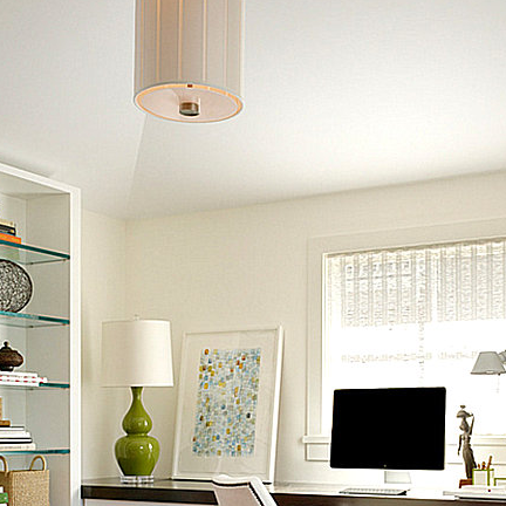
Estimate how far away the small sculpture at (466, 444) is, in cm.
475.8
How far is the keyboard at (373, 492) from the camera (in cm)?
458.0
